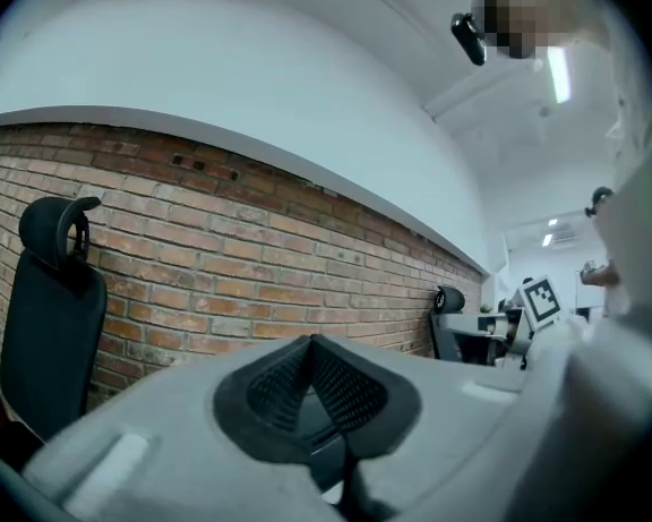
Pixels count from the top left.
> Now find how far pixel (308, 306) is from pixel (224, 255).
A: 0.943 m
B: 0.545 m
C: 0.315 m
C: 0.315 m
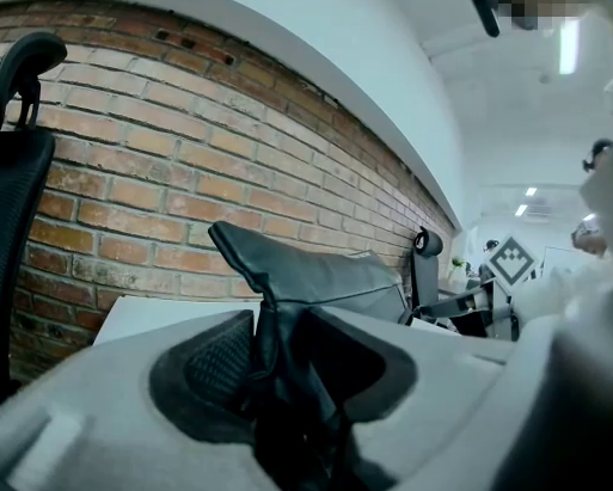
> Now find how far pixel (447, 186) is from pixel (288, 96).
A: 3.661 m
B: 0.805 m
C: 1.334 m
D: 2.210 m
C: 1.334 m
